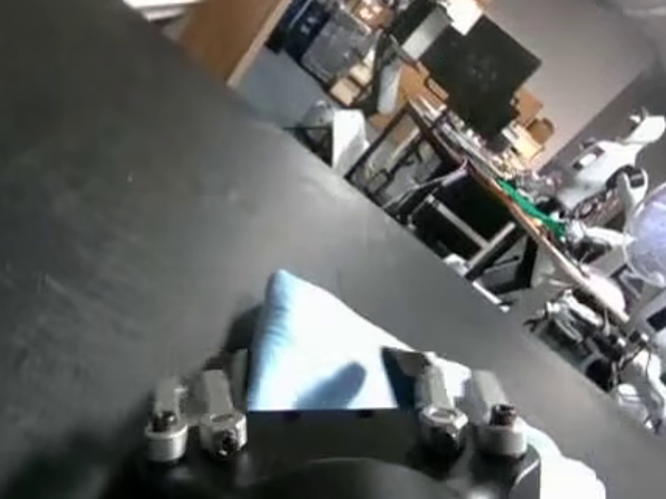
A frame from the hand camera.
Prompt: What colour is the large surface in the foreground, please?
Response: The surface is dark grey.

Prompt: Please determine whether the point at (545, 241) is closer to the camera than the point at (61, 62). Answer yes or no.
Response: no

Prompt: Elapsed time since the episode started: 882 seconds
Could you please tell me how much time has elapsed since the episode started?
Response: The elapsed time is 882 seconds.

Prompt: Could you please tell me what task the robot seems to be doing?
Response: Handling a piece of cloth

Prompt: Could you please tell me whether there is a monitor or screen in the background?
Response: Yes, there is.

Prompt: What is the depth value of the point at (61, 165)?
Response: 24.4 cm

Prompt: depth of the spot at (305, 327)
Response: 23.9 cm

